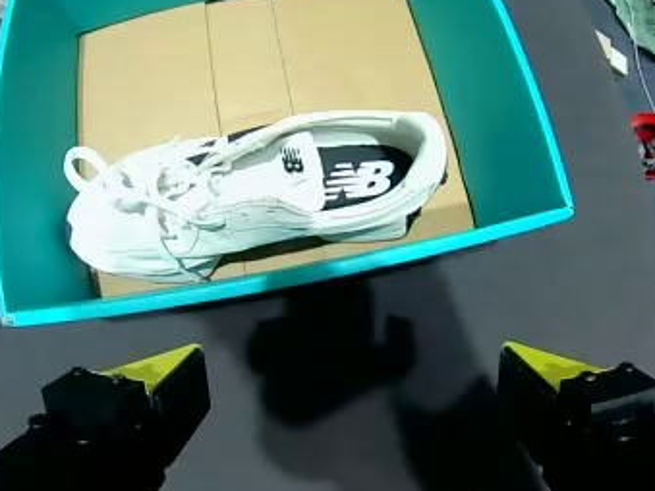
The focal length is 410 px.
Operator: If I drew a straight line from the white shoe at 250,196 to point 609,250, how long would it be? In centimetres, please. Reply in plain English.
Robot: The distance separating the white shoe at 250,196 and point 609,250 is roughly 39.1 cm.
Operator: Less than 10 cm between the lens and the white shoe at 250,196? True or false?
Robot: false
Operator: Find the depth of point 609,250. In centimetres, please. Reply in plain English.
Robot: The depth of point 609,250 is 38.3 cm.
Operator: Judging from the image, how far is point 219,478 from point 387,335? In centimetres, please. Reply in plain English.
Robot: distance from point 219,478 to point 387,335 is roughly 20.7 cm
